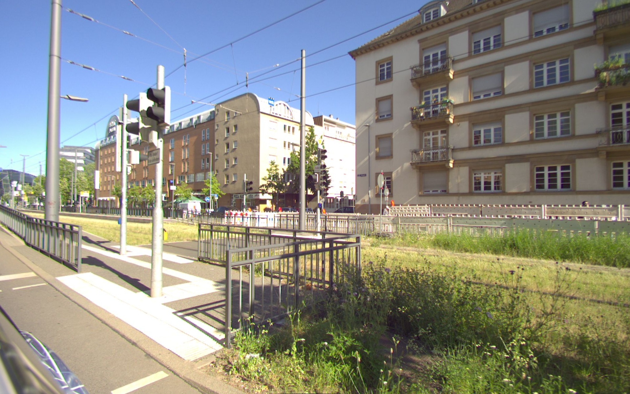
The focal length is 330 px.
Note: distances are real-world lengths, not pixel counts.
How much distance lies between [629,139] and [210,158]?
5736 centimetres

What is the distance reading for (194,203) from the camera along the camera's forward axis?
4670 centimetres

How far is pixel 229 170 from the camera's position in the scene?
56.6 metres

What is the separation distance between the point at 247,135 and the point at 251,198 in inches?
395

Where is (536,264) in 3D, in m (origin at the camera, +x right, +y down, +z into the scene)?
(5.88, 1.73, 8.50)

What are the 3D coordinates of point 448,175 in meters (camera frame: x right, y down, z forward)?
(10.10, -1.44, 23.97)

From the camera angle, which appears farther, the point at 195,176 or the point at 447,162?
the point at 195,176

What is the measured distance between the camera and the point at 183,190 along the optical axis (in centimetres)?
5610

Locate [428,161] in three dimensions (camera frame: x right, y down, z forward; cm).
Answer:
(908, -260, 2522)

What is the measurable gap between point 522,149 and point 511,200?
10.4 feet

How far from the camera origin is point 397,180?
87.1 feet

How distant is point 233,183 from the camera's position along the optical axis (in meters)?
55.8

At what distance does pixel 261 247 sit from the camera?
1152 cm

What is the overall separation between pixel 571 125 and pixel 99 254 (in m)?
24.4

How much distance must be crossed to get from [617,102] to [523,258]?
1591 centimetres

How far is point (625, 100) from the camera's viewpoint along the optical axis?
58.7 ft

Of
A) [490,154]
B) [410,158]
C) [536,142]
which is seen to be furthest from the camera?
[410,158]

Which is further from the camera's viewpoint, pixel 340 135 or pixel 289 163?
pixel 340 135

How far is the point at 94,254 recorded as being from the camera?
922 cm

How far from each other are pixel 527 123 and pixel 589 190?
5120 millimetres

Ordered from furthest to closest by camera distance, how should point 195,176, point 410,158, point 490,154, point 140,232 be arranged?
point 195,176 > point 410,158 > point 490,154 > point 140,232

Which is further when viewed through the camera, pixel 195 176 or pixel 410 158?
pixel 195 176

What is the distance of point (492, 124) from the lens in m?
22.3
